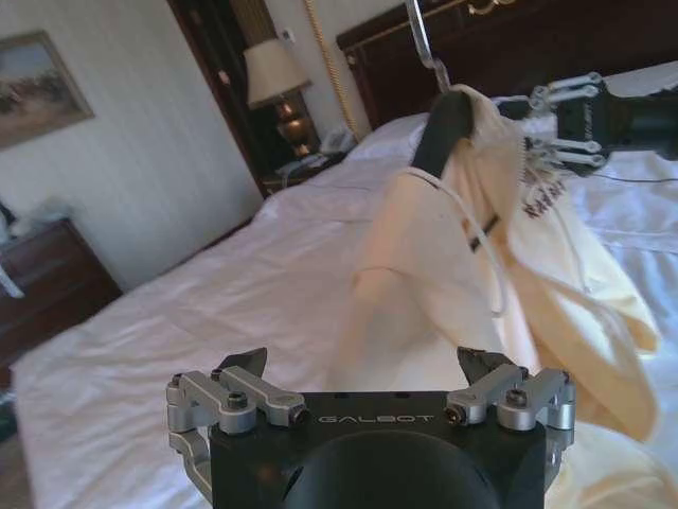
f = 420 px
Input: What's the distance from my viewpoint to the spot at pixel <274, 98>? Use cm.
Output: Depth: 257.0 cm.
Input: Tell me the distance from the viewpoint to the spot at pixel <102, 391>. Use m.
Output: 1.032 m, roughly.
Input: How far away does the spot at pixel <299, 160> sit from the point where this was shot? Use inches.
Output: Roughly 109.9 in from the viewpoint.
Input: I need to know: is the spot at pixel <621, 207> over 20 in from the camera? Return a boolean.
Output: true
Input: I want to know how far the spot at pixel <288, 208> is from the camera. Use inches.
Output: 71.8 in.
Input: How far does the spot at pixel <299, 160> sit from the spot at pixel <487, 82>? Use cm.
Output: approx 131.1 cm
